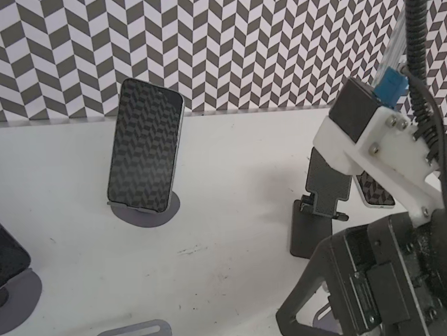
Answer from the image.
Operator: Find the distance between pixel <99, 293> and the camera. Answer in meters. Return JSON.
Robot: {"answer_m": 0.44}
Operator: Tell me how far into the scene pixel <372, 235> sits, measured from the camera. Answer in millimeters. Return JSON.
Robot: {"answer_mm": 140}
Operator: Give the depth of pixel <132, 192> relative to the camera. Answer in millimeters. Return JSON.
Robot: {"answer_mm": 493}
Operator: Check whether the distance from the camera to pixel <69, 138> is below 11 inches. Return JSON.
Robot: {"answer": false}
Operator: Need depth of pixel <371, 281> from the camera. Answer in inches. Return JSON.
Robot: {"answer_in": 5}
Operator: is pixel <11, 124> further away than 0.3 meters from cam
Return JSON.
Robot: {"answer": true}
